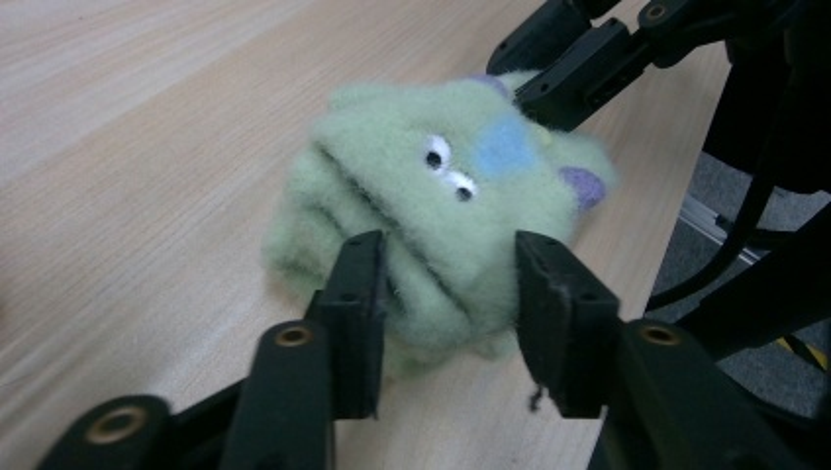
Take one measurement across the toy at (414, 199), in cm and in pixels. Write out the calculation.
Physical size: about 5.0 cm
Edges: (313, 138), (512, 258)
Apparent size = sqrt((512 - 313)^2 + (258 - 138)^2) = 232 px
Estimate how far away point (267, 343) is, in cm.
6.4
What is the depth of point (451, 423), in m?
0.127
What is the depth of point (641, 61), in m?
0.135
